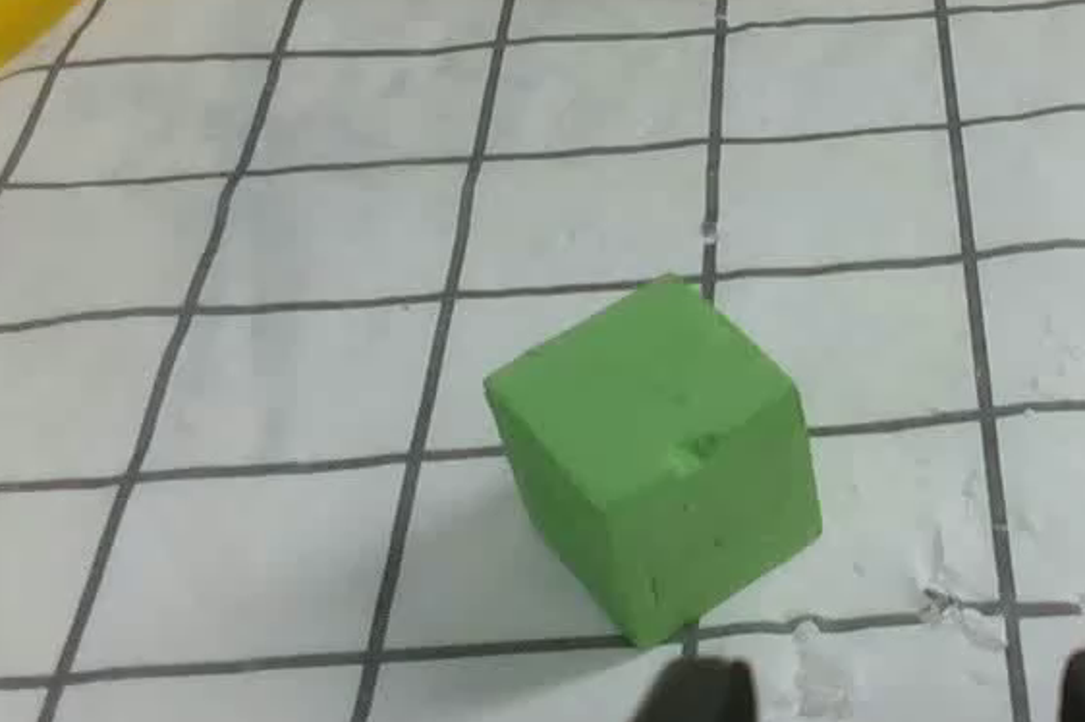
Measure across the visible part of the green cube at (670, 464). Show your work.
Physical size ~ 4.5 cm
Opposite edges: (573, 324), (754, 584)
Size in pixels = sqrt((754 - 573)**2 + (584 - 324)**2) = 317 px
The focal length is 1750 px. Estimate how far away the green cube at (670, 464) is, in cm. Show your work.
Depth = focal length * physical size / size in pixels = 1750 * 4.5 / 317 = 24.8 cm
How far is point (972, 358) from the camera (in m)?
0.281
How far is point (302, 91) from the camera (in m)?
0.350
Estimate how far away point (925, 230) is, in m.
0.304
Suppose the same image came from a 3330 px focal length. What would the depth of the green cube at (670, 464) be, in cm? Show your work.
Depth = focal length * physical size / size in pixels = 3330 * 4.5 / 317 = 47.3 cm
